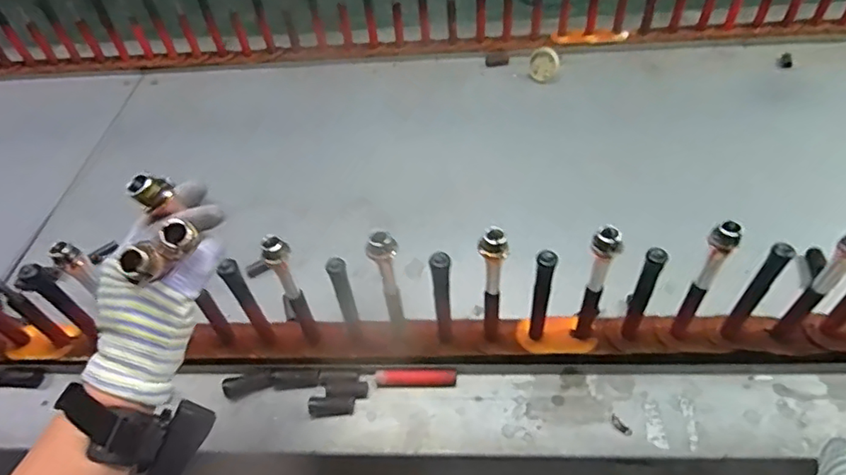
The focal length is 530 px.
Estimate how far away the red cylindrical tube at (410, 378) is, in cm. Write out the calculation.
Endpoints: (374, 378), (456, 378)
Physical span ≈ 9.3 cm
Span in the image = 456 − 374 = 82 px
Distance = focal length × physical span ÷ span in the image = 530 × 9.3 ÷ 82 = 60.1 cm
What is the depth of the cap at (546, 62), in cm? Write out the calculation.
Endpoints: (544, 46), (544, 83)
Physical span ≈ 6.9 cm
Span in the image = 83 − 46 = 37 px
Distance = focal length × physical span ÷ span in the image = 530 × 6.9 ÷ 37 = 98.8 cm
